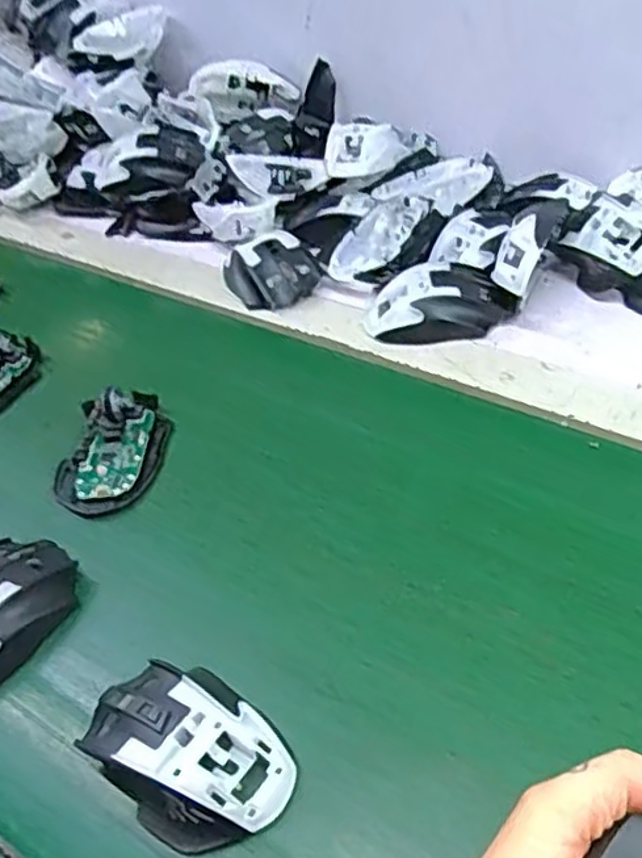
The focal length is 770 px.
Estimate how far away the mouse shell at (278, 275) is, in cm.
68.3
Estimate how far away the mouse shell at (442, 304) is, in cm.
61.8
